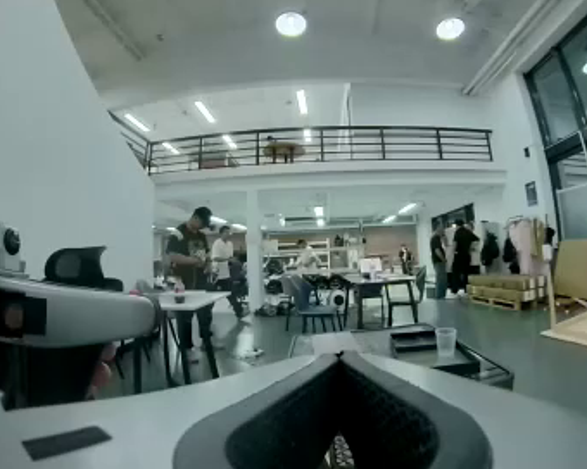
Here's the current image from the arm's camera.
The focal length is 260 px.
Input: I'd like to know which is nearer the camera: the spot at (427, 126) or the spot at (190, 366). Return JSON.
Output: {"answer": "spot at (190, 366)"}
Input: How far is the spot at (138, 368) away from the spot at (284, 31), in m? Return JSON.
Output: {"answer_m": 4.90}
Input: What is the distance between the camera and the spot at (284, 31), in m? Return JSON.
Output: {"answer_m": 3.80}
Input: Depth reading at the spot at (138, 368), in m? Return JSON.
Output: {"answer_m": 1.45}
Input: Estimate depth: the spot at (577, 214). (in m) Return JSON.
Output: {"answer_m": 2.81}
